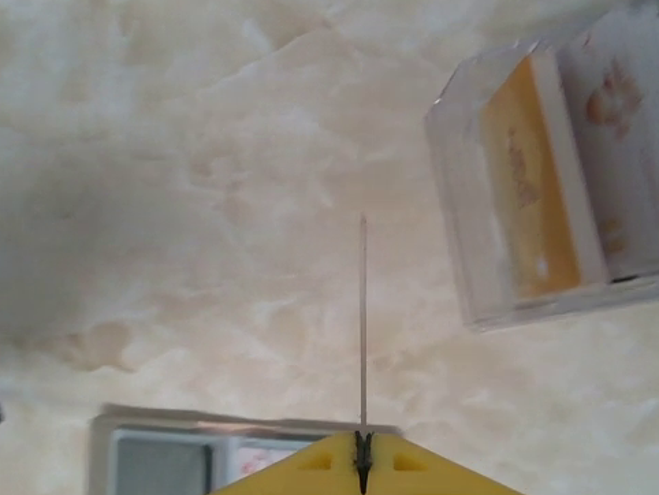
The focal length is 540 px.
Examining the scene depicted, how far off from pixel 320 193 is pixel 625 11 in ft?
0.487

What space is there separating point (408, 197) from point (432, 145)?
0.027m

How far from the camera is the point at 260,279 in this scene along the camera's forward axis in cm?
27.1

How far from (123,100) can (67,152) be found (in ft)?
0.147

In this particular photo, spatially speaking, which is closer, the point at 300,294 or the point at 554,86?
the point at 554,86

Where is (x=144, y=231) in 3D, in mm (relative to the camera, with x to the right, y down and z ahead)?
(-99, -8, 294)

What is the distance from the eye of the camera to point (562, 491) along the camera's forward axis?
0.219 m

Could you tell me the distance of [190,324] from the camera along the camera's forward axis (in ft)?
0.916

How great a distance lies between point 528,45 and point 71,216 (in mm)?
257

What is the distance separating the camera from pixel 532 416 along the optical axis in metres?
0.226

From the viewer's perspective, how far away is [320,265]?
0.863 ft

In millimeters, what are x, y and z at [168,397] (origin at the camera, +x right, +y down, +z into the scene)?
(-82, 77, 278)

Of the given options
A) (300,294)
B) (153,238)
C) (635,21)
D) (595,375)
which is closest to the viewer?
(635,21)

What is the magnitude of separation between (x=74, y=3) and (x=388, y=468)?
34.6 centimetres

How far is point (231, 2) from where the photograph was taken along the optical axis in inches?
11.70

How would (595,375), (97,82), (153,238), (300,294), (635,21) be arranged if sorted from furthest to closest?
(97,82) > (153,238) > (300,294) > (595,375) > (635,21)

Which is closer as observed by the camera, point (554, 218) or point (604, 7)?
point (554, 218)

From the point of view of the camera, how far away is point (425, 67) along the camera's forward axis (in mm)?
261

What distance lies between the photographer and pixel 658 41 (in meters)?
0.170

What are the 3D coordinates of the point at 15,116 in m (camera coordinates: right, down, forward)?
(-0.186, -0.077, 0.330)

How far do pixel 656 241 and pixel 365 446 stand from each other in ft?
0.447

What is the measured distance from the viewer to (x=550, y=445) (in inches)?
8.77

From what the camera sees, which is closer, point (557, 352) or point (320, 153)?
point (557, 352)
